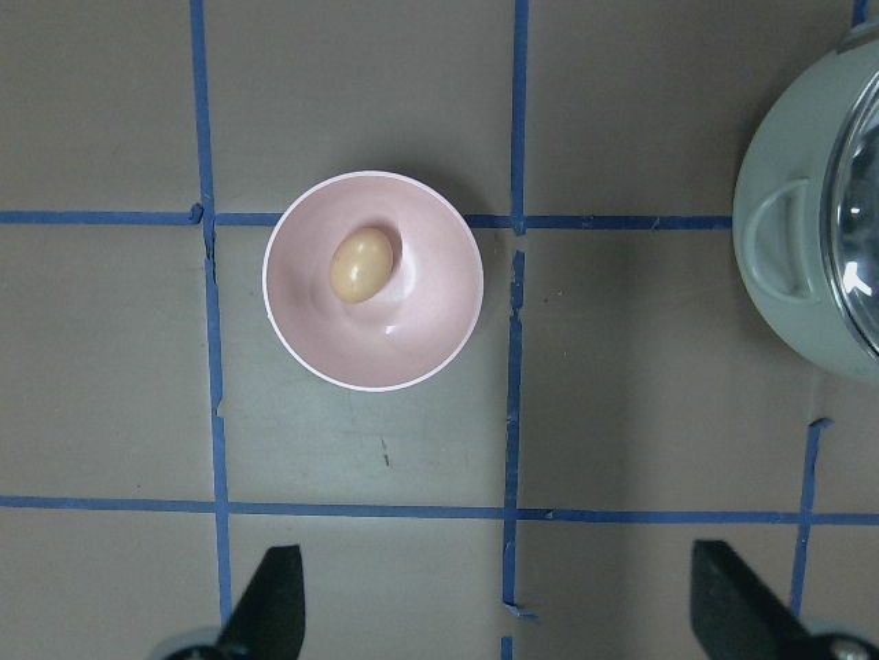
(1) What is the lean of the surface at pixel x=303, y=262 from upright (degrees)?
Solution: 33
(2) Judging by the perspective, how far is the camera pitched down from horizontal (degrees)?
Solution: 79
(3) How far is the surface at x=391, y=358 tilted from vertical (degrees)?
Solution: 22
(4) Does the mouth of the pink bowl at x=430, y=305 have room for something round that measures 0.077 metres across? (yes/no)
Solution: Yes.
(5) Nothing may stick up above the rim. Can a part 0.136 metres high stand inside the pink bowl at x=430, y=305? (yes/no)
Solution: No.
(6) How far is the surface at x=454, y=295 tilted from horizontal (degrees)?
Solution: 61
